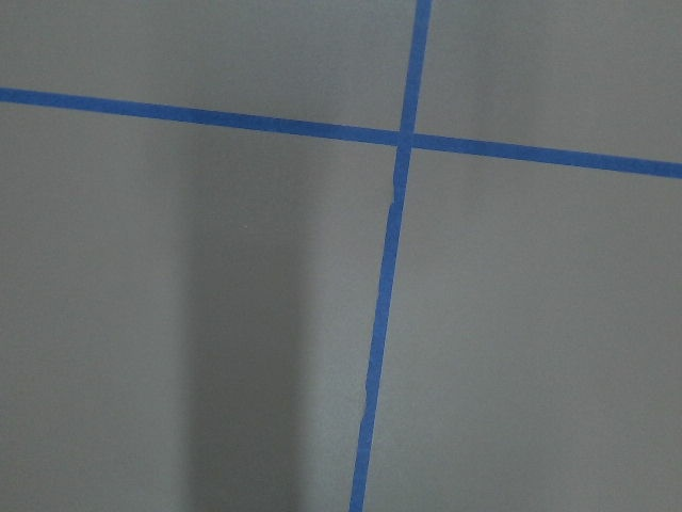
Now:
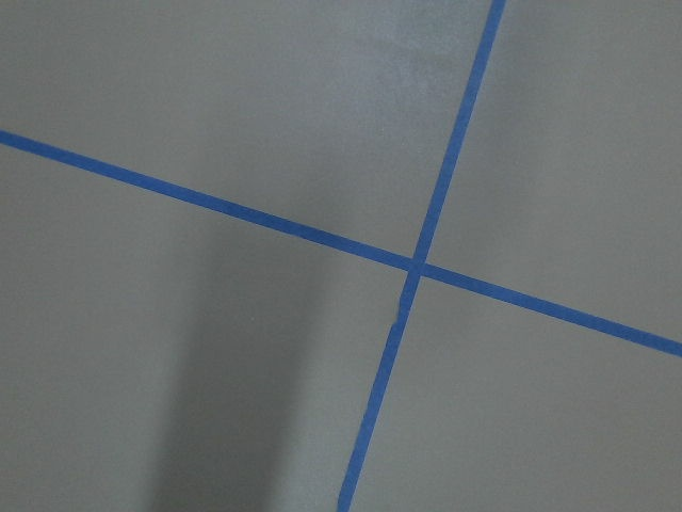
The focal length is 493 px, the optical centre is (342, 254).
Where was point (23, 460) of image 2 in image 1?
[61, 399]
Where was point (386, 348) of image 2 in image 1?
[387, 230]
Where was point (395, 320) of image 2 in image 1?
[392, 200]
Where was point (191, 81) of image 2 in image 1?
out of view
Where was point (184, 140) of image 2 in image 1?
[136, 52]
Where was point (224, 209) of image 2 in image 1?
[193, 118]
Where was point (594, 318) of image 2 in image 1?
[605, 158]
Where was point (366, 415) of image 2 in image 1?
[379, 301]
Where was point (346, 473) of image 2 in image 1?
[370, 359]
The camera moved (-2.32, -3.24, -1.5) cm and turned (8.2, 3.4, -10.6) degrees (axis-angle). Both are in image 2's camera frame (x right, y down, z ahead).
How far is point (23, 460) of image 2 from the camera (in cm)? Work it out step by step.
Match in image 1: (61, 399)
Lens distortion: small
Corrected for the turn = (61, 399) rotated by (-8.2, -3.4, 10.6) degrees = (-25, 423)
Disparity in x = -25 - 23 = -48 px
Pixels from centre = -25 - 342 = -367 px
Depth = (focal length * move right - pixels from centre * move ahead) / disparity = (493 * (-2.32) - (-367) * (-1.5)) / (-48) = (-1143.76 - 550.5) / (-48) = -1694.26 / (-48) = 35.3 cm
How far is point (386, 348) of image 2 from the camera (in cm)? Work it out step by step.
Match in image 1: (387, 230)
Lens distortion: small
Corrected for the turn = (387, 230) rotated by (-8.2, -3.4, 10.6) degrees = (355, 306)
Disparity in y = 306 - 348 = -42 px
Pixels from centre = 306 - 254 = 52 px
Depth = (focal length * move down - pixels from centre * move ahead) / disparity = (493 * (-3.24) - 52 * (-1.5)) / (-42) = (-1597.32 - (-78)) / (-42) = -1519.32 / (-42) = 36.2 cm
